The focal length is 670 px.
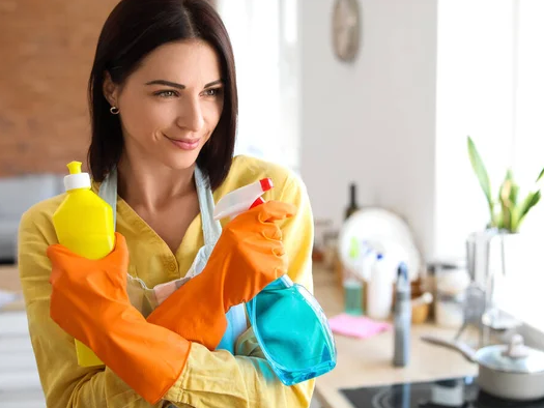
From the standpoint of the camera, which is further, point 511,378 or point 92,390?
point 511,378

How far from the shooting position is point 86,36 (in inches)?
215

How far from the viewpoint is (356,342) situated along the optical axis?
1.79 metres

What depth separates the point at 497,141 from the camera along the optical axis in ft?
6.47

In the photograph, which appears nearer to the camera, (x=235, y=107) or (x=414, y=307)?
(x=235, y=107)

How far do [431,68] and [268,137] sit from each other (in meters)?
2.61

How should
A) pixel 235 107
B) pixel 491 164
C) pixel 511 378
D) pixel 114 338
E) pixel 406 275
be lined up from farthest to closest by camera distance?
1. pixel 491 164
2. pixel 406 275
3. pixel 511 378
4. pixel 235 107
5. pixel 114 338

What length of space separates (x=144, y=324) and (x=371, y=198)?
1.72 m

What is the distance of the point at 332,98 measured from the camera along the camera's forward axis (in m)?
2.85

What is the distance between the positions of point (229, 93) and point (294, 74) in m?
2.85

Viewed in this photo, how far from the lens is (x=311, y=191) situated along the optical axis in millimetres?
3259

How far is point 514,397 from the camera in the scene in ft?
4.48

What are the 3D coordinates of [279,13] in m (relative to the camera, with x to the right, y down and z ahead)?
(0.04, -1.14, 4.02)

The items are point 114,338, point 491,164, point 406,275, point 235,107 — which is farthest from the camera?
point 491,164

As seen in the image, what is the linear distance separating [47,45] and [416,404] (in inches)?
191

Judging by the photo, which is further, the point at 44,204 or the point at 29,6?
the point at 29,6

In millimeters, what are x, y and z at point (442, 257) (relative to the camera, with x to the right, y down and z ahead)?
(483, 151, 1896)

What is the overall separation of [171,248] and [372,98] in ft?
4.87

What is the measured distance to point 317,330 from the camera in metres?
0.91

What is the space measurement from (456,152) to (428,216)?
0.21 m

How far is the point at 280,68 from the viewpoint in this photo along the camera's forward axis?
409cm

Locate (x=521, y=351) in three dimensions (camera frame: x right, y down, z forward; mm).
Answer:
(520, 307, 1394)

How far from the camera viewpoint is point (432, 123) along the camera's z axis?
1972 mm
